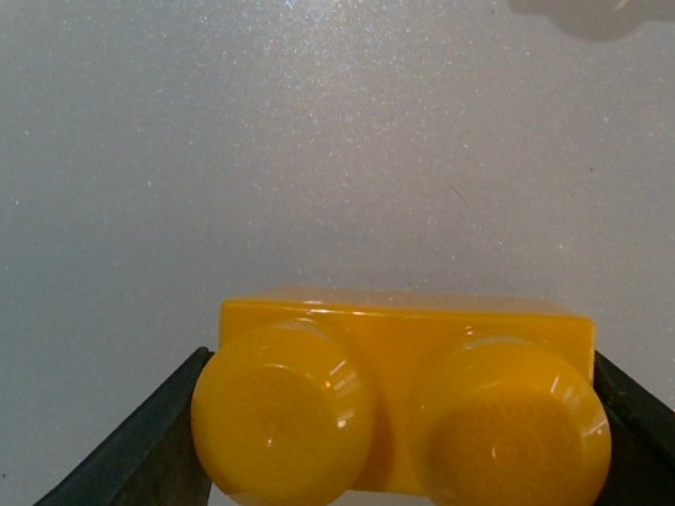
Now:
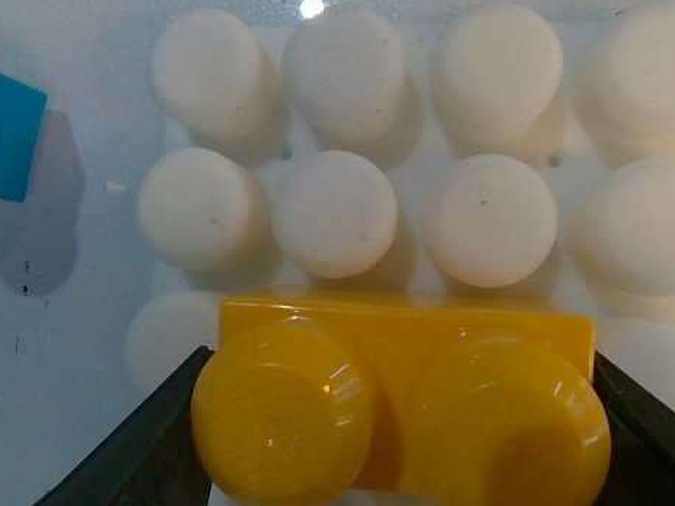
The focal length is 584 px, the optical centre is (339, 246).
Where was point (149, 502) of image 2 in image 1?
on the gripper
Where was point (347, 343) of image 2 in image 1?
moved
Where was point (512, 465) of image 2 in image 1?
moved
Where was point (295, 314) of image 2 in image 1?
moved
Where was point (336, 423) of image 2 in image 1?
moved
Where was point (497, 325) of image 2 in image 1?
moved
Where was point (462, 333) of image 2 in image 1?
moved
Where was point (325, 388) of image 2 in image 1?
moved
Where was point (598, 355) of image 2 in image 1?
on the gripper
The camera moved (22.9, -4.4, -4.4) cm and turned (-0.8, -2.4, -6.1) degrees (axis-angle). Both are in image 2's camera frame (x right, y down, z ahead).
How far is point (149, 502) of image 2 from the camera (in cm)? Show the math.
In image 1: it moves with the camera, so can't triangulate
Estimated depth ≈ 6.9 cm
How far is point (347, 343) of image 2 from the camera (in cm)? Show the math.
In image 1: it moved, so can't triangulate
Estimated depth ≈ 8.6 cm
